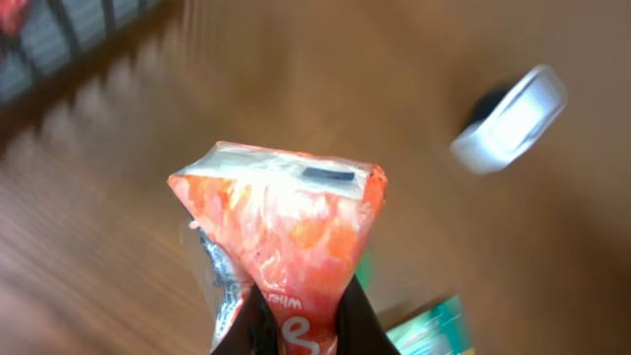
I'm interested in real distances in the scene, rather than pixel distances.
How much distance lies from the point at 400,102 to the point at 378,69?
0.196 feet

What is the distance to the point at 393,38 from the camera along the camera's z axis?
49.1 cm

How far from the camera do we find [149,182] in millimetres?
335

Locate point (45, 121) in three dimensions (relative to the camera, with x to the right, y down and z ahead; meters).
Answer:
(-0.258, -0.054, 0.301)

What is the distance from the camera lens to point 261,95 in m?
0.395

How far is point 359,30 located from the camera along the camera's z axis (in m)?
0.464

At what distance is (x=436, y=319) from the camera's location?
0.477 meters

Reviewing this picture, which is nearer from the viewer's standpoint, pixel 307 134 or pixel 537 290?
pixel 307 134

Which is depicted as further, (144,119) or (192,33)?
(192,33)

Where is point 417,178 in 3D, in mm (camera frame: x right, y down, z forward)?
(155, 1, 490)

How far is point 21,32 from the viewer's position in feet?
0.976

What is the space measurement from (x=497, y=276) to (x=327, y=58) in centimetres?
46.2

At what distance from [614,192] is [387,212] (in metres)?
0.508

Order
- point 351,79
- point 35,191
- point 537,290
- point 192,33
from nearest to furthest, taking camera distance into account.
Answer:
1. point 35,191
2. point 192,33
3. point 351,79
4. point 537,290

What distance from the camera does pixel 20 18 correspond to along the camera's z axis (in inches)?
11.72

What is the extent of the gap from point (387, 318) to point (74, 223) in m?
0.395

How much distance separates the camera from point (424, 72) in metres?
0.511

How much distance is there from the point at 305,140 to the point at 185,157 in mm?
146

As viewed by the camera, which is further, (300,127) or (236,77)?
(300,127)

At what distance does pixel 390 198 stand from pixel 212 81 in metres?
0.287

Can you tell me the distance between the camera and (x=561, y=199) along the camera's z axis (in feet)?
2.123

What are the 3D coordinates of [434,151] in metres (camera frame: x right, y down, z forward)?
(0.188, -0.043, 0.509)

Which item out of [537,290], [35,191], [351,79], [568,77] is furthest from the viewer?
[537,290]
